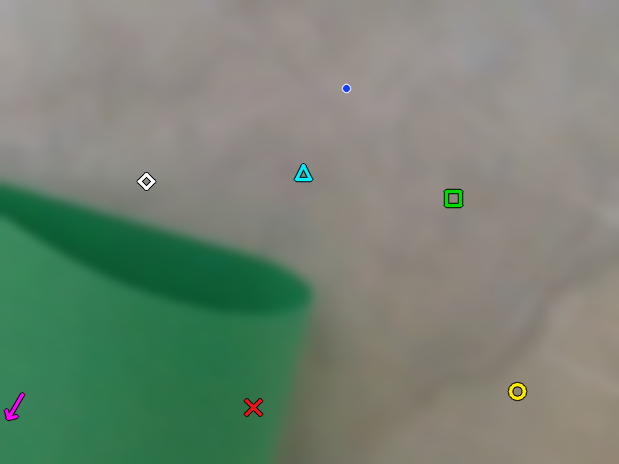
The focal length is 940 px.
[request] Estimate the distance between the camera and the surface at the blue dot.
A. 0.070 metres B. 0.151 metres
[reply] A
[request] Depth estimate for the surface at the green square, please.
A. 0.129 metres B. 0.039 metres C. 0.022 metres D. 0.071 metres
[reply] D
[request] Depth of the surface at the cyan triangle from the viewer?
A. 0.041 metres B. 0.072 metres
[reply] B
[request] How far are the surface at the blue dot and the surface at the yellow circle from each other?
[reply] 0.027 metres
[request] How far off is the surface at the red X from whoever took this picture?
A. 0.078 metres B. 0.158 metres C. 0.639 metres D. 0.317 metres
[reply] A
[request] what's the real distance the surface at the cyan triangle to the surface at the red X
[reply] 0.021 metres
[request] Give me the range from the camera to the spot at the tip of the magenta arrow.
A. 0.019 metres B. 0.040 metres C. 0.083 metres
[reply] C
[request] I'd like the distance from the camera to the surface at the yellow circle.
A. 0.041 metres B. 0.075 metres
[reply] B
